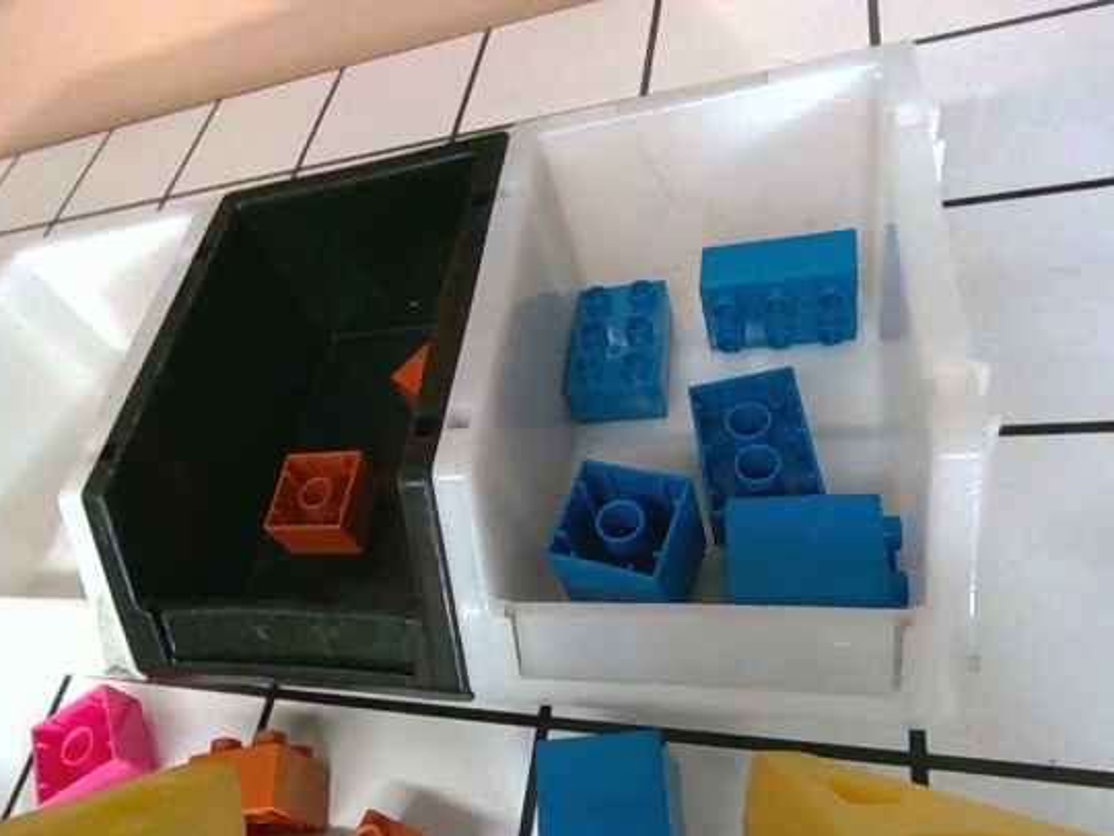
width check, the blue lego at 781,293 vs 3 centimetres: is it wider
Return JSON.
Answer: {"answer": true}
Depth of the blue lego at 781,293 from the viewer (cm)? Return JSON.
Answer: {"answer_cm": 25.6}
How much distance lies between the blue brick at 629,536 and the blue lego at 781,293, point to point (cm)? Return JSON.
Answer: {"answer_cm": 10.2}
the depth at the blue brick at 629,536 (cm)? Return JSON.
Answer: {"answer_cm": 21.5}
